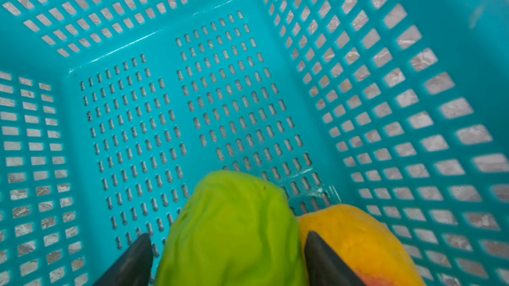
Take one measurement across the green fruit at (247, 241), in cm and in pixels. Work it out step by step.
True size ≈ 5.7 cm
Opposite edges: (166, 243), (300, 241)
Apparent size = √((300 − 166)² + (243 − 241)²) = 134 px
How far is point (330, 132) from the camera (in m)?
0.16
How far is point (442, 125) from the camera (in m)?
0.09
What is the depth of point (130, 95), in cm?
18.9
